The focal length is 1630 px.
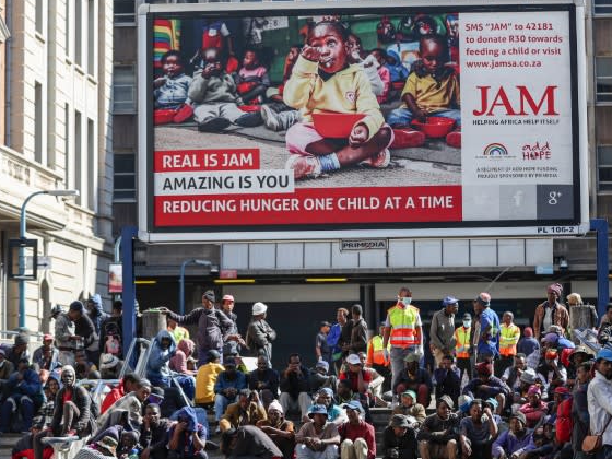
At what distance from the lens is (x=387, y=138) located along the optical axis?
25447 mm

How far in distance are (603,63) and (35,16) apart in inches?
1068

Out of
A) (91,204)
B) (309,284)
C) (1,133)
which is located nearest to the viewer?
(1,133)

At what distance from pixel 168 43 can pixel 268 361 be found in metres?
5.23

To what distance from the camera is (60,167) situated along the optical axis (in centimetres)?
4657

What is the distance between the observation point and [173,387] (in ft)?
79.2

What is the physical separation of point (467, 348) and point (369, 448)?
4.16 metres

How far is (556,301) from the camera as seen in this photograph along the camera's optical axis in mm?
26479

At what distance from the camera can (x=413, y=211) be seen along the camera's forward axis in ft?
83.1

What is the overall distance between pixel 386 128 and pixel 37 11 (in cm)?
2193

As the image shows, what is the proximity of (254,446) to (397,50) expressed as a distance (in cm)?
683

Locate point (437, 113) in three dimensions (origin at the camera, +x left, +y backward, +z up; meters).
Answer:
(-2.06, -25.56, 1.82)

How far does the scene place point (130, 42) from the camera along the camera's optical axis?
65410 mm

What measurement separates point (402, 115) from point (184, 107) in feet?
11.3

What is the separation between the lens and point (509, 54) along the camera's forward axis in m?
25.4

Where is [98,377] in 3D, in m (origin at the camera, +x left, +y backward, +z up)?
(3.26, -25.76, -2.33)

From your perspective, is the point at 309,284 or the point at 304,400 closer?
the point at 304,400

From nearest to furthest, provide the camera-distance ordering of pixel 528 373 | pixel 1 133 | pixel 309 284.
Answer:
pixel 528 373 < pixel 1 133 < pixel 309 284

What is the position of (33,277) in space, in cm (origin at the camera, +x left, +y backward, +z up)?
(623, -3743, -109)

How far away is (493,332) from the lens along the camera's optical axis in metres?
25.9

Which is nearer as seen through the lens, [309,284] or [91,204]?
[91,204]

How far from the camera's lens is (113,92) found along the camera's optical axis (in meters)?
65.6

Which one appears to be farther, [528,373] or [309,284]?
[309,284]
